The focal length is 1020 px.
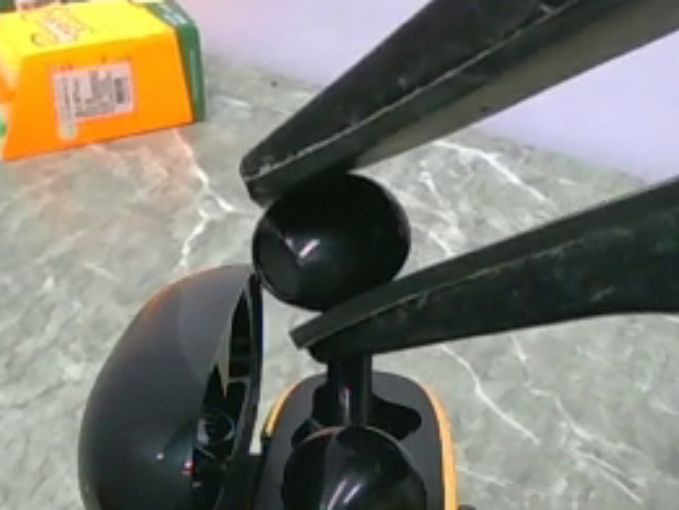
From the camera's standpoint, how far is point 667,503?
0.431 metres

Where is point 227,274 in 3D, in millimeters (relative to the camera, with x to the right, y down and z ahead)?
(-14, 3, 128)

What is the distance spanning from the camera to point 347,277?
0.115 m

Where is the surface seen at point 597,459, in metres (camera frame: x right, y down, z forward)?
(0.118, 0.093, 0.453)

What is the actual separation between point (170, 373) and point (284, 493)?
18mm

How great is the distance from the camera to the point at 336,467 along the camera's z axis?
0.348ft

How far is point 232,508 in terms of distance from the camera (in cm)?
11.0

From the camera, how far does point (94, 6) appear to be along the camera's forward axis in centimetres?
71.5

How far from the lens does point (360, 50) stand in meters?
0.807

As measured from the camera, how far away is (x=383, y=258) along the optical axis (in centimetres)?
11.6

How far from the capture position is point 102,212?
62.7cm

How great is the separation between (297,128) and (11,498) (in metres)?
0.371

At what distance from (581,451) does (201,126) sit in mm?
380

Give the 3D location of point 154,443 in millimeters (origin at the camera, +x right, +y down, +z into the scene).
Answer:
(-18, 18, 97)

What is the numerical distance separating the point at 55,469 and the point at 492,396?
20.5 centimetres

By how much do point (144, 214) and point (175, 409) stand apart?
0.535 m

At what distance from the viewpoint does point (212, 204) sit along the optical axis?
63.8 centimetres
